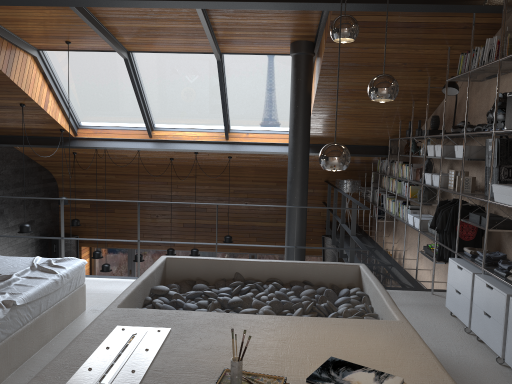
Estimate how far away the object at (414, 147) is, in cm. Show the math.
Edges: (404, 147), (421, 146)
Actual size ≈ 24.3 cm
Apparent size = √((421 − 404)² + (147 − 146)²) = 17 px
Focal length ≈ 440 px
Depth = focal length × actual size / apparent size = 440 × 24.3 / 17 = 628.9 cm
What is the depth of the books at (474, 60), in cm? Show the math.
Edges: (475, 50), (474, 68)
Actual size ≈ 18.0 cm
Apparent size = √((475 − 474)² + (68 − 50)²) = 18 px
Depth = focal length × actual size / apparent size = 440 × 18.0 / 18 = 440.0 cm
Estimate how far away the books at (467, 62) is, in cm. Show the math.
Edges: (469, 51), (466, 71)
Actual size ≈ 20.3 cm
Apparent size = √((469 − 466)² + (71 − 51)²) = 20 px
Depth = focal length × actual size / apparent size = 440 × 20.3 / 20 = 446.6 cm
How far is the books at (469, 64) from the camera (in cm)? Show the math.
Edges: (469, 52), (463, 73)
Actual size ≈ 21.7 cm
Apparent size = √((469 − 463)² + (73 − 52)²) = 22 px
Depth = focal length × actual size / apparent size = 440 × 21.7 / 22 = 434.0 cm
